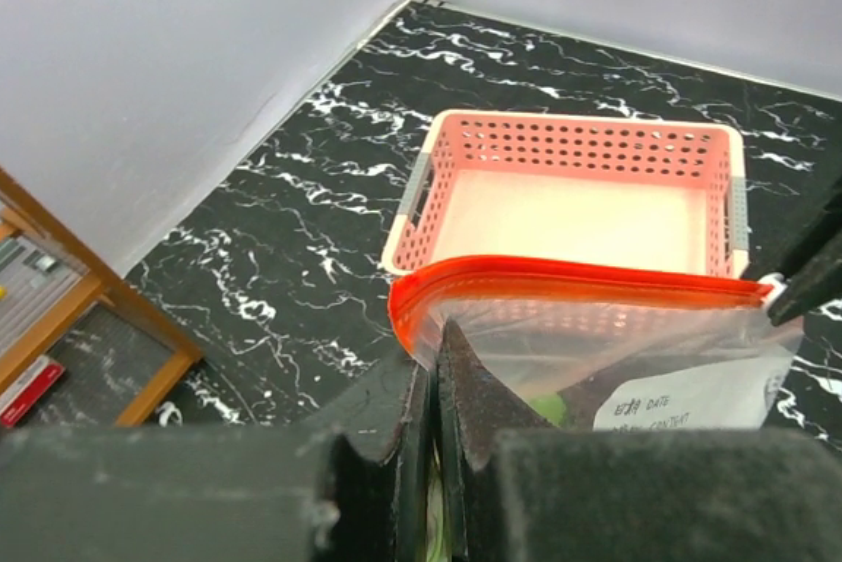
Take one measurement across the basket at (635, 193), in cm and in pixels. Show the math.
Physical size ≈ 29.7 cm
Edge pixels: (406, 192), (745, 195)
Size in pixels = √((745 - 406)² + (195 - 192)²) = 339 px
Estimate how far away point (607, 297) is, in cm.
17.8
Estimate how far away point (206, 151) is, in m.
0.715
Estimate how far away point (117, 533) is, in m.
0.030
